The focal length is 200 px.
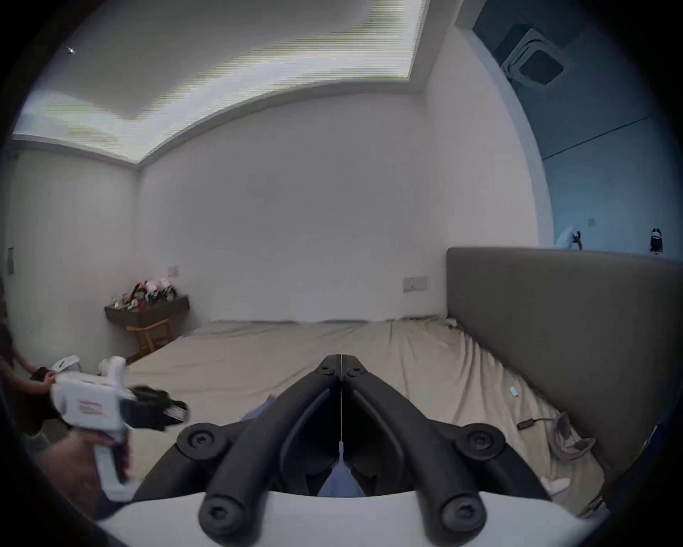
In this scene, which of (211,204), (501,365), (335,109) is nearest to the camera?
(501,365)

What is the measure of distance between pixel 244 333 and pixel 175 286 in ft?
3.41

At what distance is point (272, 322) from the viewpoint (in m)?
1.49

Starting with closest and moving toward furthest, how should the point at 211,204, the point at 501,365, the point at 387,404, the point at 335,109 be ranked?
the point at 387,404 < the point at 501,365 < the point at 335,109 < the point at 211,204

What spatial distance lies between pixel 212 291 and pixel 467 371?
187.3cm

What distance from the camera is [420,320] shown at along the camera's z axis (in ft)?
4.39

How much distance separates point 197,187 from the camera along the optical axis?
4.694 ft

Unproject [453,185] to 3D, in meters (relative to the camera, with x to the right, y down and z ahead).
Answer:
(0.757, -0.596, 1.143)

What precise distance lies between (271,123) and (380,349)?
6.107ft

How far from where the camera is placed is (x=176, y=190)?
4.759 ft

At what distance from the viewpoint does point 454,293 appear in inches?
47.87

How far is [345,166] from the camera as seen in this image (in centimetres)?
132.7

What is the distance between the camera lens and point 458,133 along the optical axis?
91.2 centimetres

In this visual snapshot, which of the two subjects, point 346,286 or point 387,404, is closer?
point 387,404

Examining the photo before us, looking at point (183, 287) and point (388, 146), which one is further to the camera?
point (183, 287)

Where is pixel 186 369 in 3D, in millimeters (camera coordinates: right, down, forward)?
(-795, 489, 767)

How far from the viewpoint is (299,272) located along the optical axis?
1441 millimetres

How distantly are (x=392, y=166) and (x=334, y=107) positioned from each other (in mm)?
707

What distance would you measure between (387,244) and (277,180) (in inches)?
37.43

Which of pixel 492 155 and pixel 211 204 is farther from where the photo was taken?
pixel 211 204

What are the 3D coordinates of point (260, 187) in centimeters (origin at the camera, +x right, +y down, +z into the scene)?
(-62.5, -66.9, 139.0)

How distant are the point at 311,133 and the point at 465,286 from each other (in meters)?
1.53

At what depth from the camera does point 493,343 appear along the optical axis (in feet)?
2.40
